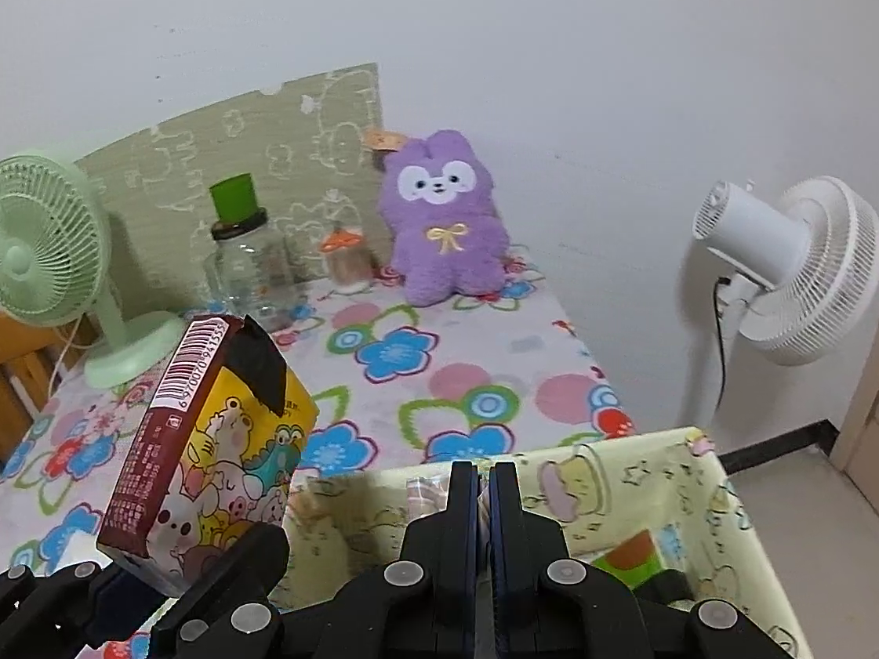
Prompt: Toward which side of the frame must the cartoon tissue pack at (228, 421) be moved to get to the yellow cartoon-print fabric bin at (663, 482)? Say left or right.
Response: right

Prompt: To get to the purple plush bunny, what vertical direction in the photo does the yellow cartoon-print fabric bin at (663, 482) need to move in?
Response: up

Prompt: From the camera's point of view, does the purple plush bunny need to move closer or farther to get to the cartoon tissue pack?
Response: closer

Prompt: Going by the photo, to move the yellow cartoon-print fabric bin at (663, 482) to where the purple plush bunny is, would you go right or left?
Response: left

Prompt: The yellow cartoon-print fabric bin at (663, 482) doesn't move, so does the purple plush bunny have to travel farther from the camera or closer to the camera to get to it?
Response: closer

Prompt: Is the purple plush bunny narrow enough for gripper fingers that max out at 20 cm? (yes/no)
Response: yes

